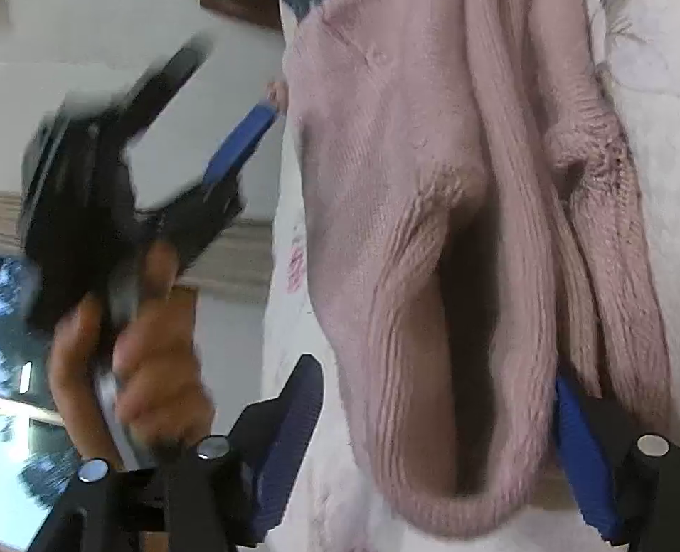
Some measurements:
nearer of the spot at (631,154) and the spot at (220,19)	The spot at (631,154)
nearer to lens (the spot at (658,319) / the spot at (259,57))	The spot at (658,319)
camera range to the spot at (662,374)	9.5 centimetres
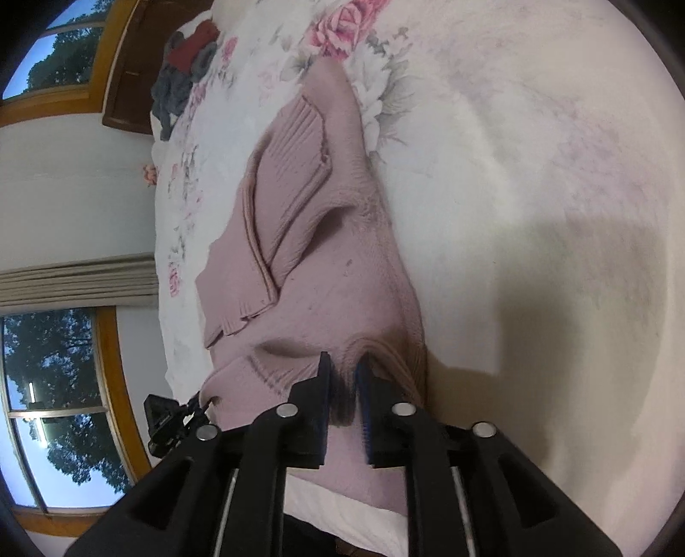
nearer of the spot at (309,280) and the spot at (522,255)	The spot at (522,255)
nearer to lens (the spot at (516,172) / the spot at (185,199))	The spot at (516,172)
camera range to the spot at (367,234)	15.5 centimetres
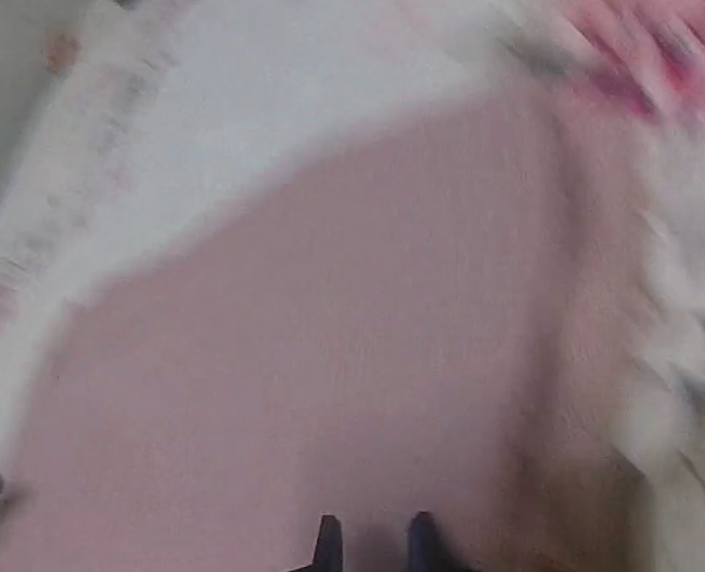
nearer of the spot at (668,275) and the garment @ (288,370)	The spot at (668,275)
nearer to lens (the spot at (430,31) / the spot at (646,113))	The spot at (646,113)
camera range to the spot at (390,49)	29.6 centimetres
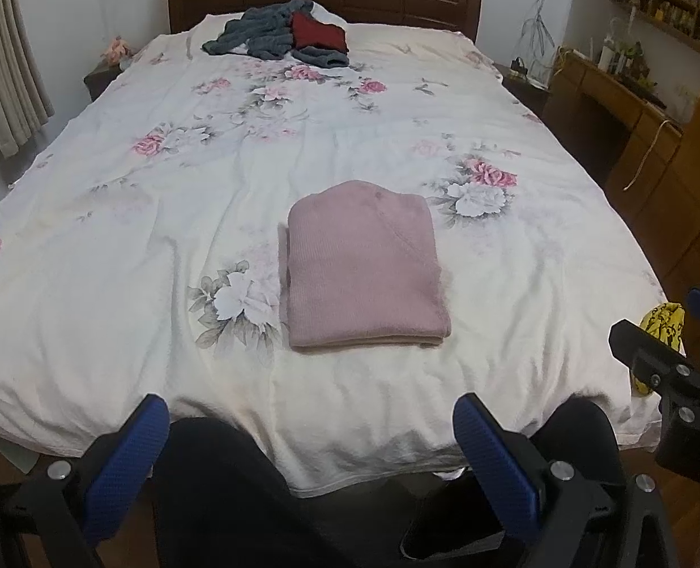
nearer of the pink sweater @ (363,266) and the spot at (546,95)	The pink sweater @ (363,266)
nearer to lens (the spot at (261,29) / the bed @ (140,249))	The bed @ (140,249)
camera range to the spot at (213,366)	40.9 centimetres
